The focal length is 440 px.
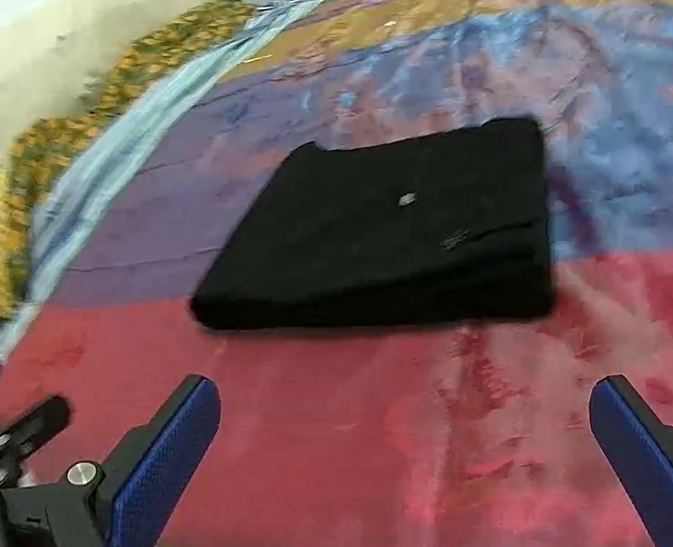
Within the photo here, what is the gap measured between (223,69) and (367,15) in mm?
430

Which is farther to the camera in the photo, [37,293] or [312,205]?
[37,293]

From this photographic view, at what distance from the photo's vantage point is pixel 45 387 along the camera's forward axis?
42.5 centimetres

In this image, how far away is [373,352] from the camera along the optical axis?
0.29 meters

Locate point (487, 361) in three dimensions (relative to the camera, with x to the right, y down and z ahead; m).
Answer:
(0.092, 0.056, 0.256)

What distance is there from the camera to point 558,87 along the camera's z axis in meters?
0.45

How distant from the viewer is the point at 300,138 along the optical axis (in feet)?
1.95

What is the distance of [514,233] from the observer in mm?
264

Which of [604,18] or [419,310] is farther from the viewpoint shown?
[604,18]

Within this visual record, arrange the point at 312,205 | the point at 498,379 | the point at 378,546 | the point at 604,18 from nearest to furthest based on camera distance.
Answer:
1. the point at 378,546
2. the point at 498,379
3. the point at 312,205
4. the point at 604,18

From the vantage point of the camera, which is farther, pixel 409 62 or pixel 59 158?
pixel 59 158

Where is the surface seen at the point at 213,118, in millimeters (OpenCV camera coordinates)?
(-257, -306, 822)

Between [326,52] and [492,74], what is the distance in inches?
19.27

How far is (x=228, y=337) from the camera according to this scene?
36.6 centimetres

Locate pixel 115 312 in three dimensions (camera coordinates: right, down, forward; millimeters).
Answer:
(-266, 49, 472)

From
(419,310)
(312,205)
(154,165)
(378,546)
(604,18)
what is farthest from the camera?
(154,165)

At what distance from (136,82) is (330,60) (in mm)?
643

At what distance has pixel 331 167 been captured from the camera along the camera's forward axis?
0.45m

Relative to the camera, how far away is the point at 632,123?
355 millimetres

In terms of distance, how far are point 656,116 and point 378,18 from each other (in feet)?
2.78

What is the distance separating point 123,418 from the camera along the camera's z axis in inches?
13.51

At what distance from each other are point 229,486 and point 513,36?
73.6 cm

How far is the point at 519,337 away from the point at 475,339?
2.8 cm
